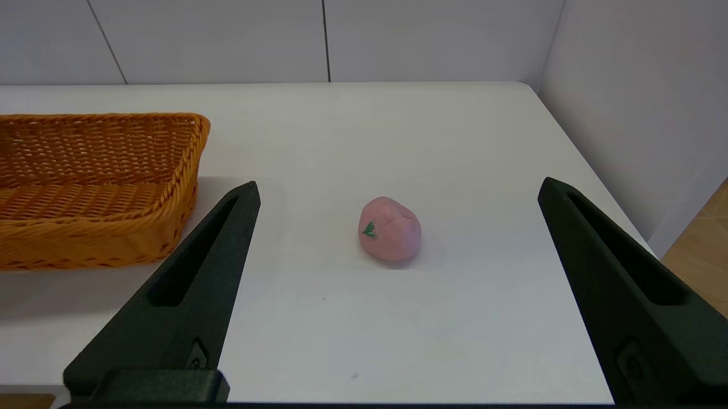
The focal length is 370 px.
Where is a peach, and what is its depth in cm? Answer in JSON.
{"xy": [390, 229], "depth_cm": 30.7}
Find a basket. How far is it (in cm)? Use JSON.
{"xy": [97, 187], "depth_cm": 41.7}
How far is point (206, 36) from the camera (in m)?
0.622
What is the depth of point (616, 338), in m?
0.082
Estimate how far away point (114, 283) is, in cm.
31.7
